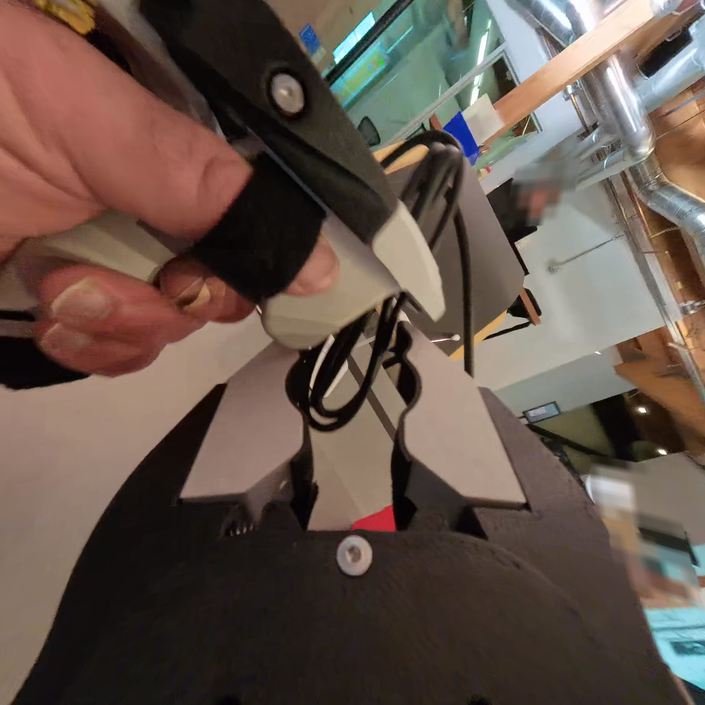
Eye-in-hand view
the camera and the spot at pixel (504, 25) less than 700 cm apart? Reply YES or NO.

YES

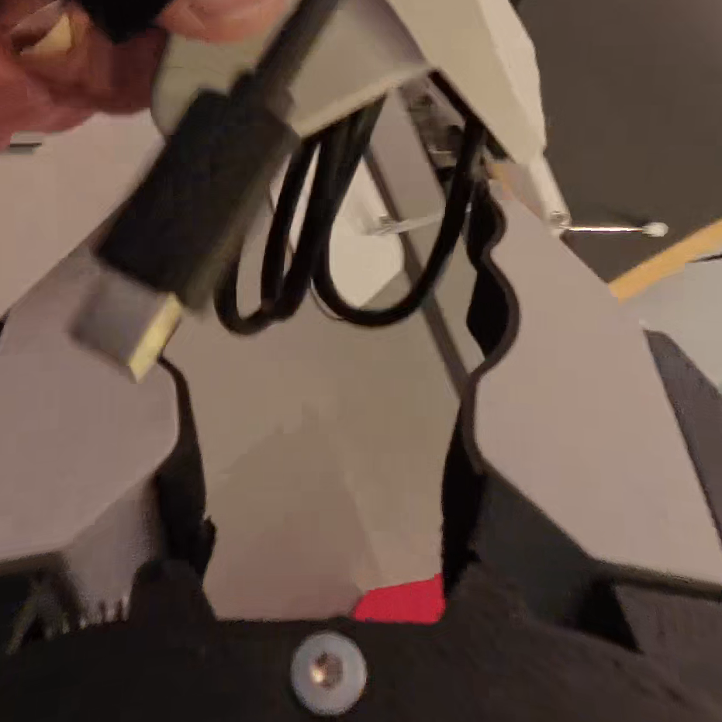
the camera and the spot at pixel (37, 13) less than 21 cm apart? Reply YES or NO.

YES

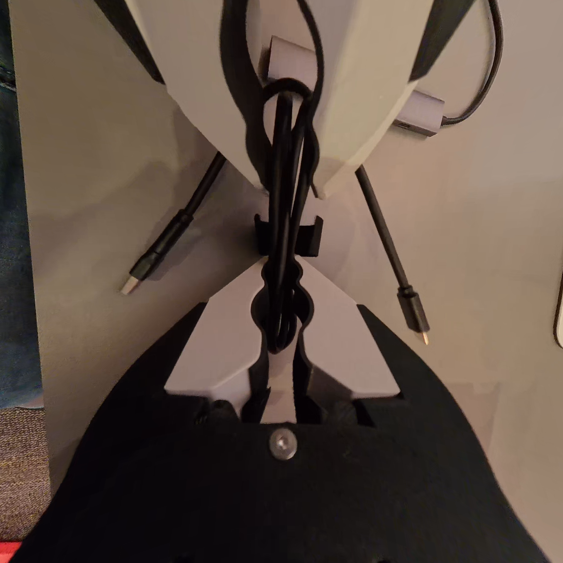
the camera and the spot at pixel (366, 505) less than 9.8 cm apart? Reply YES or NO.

YES

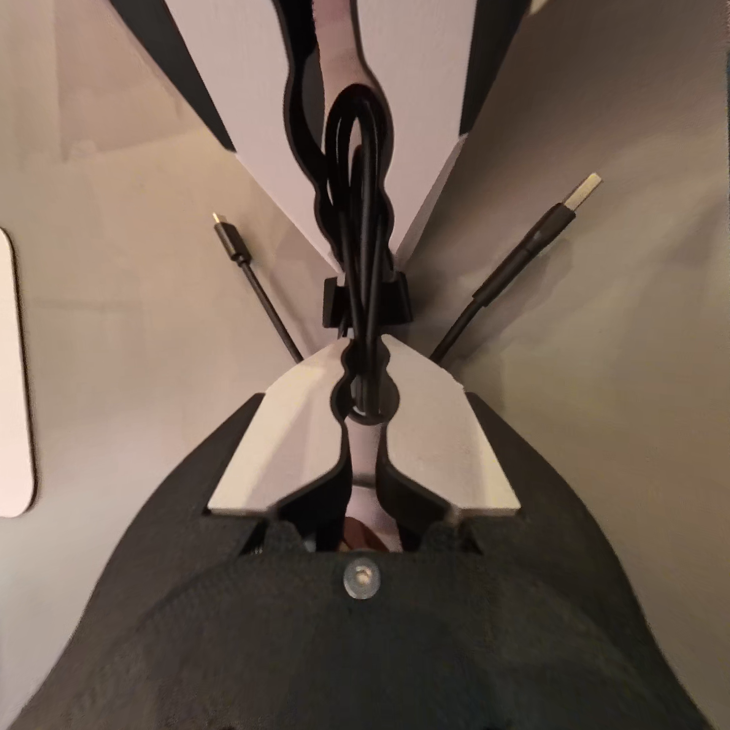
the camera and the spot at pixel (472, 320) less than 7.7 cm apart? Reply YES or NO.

NO

